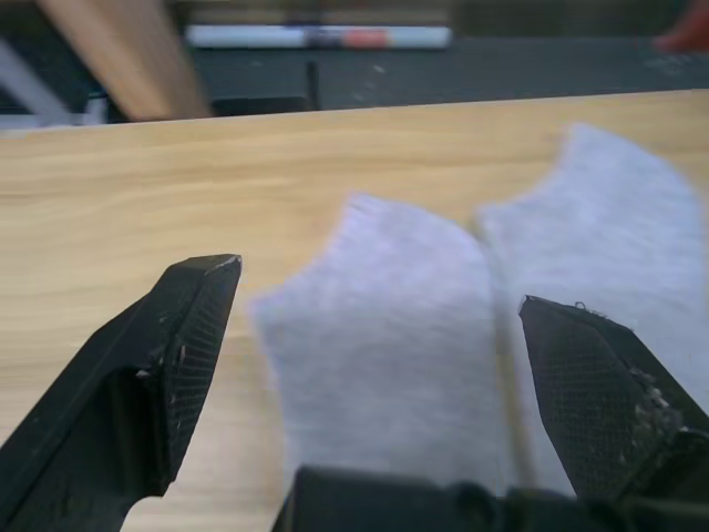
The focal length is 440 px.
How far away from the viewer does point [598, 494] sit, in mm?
Roughly 71mm.
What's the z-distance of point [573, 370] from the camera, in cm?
I'd say 8.2cm.
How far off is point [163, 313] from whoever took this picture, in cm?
Around 6.8cm.
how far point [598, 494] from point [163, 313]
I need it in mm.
Just about 78mm.
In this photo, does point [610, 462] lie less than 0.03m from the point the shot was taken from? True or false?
False
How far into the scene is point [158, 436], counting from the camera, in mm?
About 66mm from the camera.
